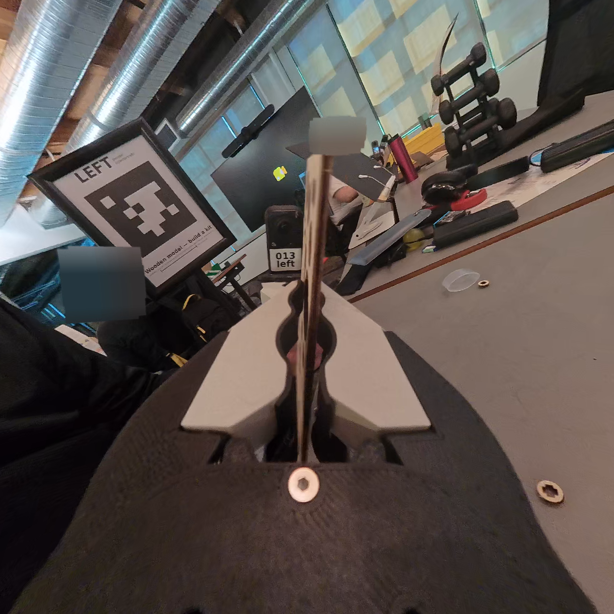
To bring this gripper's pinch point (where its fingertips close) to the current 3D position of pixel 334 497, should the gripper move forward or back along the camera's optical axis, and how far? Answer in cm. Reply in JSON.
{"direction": "back", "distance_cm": 10.5}

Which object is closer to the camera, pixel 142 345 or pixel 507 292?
pixel 507 292

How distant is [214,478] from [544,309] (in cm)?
34.7

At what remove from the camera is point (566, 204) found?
391 mm

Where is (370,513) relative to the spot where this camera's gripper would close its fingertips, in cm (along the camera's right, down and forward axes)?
(1.1, 5.1, -10.7)

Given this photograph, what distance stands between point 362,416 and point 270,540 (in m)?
0.033

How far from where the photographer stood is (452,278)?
37.2 cm

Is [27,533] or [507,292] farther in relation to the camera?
[507,292]

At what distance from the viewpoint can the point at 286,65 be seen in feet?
12.975

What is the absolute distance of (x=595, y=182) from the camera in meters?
0.394

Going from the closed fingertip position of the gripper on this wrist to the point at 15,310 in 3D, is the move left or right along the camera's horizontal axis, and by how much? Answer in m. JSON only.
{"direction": "left", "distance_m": 0.362}

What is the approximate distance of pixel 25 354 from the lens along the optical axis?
28.4 cm

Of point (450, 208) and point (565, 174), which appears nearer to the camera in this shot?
point (565, 174)

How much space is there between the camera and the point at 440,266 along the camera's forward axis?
1.502 ft

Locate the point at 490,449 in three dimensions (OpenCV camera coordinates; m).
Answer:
(0.042, 0.033, 0.060)

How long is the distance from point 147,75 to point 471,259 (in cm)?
375.4

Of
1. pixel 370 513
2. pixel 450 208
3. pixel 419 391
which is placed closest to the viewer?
pixel 370 513

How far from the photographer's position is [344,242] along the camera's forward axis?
216.8 centimetres

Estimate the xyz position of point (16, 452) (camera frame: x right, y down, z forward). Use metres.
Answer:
(-0.265, 0.134, 0.236)

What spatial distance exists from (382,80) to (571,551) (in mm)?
5140

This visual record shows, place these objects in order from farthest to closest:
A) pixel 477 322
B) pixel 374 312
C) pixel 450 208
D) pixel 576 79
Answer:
pixel 576 79
pixel 450 208
pixel 374 312
pixel 477 322

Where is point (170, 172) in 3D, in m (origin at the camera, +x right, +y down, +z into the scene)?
(-0.310, -0.305, 0.586)

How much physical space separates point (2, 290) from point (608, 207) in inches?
259.07

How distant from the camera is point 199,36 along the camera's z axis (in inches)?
122.99

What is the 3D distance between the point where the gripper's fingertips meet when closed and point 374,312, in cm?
33.2

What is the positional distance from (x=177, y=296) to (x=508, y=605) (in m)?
1.475

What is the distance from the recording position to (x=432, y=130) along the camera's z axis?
4.491ft
